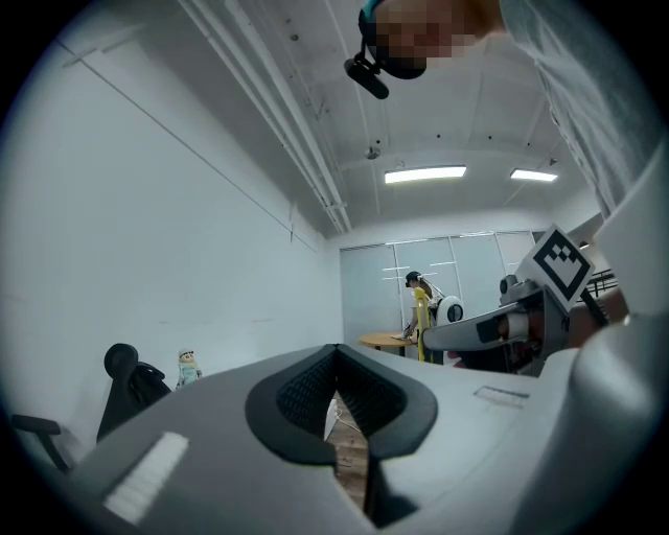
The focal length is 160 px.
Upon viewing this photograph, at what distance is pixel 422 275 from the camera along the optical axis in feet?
8.765

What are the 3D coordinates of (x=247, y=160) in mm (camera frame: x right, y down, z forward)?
(-870, -1074, 1290)

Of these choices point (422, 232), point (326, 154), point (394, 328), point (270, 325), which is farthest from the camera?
point (422, 232)

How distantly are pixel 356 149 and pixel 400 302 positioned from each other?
2878 millimetres

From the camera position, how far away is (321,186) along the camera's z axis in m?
1.989

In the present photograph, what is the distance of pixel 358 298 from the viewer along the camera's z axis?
2.916 metres

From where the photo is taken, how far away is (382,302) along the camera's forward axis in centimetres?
276.5

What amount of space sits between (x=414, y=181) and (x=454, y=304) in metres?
2.767

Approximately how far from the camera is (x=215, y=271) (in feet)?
3.068

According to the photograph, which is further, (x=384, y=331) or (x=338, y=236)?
(x=338, y=236)

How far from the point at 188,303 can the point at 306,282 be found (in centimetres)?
162.2

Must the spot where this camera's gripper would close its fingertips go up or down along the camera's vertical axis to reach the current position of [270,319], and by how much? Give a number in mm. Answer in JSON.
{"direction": "down", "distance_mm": 452}

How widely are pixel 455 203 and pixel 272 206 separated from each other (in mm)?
3584

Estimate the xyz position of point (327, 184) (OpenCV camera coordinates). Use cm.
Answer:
(-8.1, -109.9, 195.2)

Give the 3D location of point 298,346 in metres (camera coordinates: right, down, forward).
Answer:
(-0.437, 0.986, 1.804)

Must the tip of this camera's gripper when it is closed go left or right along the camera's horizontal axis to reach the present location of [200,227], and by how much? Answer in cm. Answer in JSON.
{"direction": "left", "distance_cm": 88.2}

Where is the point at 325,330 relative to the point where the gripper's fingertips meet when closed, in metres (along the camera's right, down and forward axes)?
(-0.155, 1.098, 2.602)

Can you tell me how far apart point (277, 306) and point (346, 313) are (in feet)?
5.389

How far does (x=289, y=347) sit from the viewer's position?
161.8cm

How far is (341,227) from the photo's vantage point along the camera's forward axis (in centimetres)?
312.3

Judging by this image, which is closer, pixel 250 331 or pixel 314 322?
pixel 250 331

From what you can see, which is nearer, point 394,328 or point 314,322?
point 314,322

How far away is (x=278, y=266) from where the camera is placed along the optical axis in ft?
5.456

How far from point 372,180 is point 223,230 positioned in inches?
116.82

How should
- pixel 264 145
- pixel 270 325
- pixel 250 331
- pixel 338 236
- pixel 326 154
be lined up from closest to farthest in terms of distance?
pixel 250 331, pixel 270 325, pixel 264 145, pixel 326 154, pixel 338 236

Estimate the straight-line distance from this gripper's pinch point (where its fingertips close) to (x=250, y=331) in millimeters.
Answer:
1339

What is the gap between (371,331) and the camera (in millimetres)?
2673
